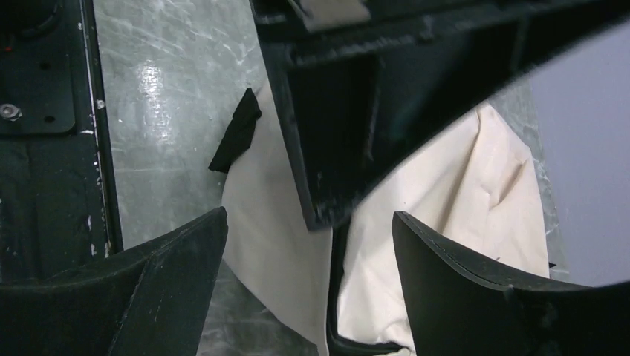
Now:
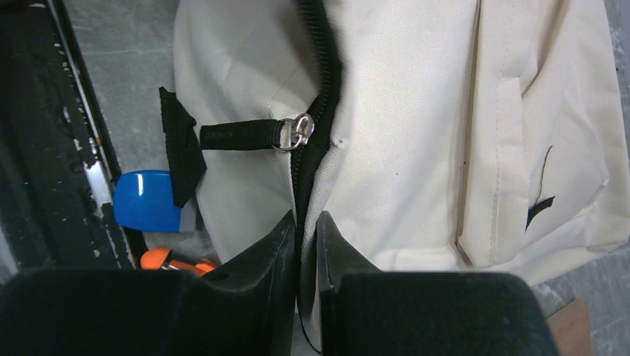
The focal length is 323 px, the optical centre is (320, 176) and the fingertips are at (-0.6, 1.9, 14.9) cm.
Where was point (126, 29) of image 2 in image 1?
[155, 151]
